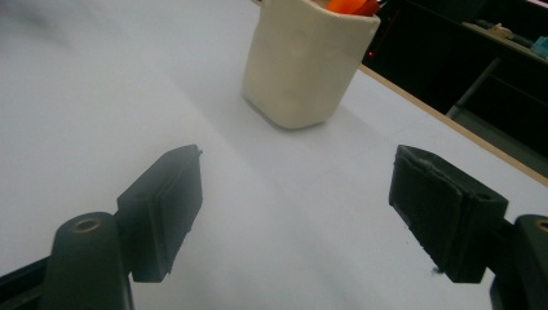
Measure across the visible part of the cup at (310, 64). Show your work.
True size ~ 10.0 cm
Endpoints: (247, 64), (359, 64)
Size in the image = 359 - 247 = 112 px
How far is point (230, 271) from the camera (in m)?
0.150
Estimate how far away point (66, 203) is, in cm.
15.1
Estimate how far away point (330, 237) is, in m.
0.187
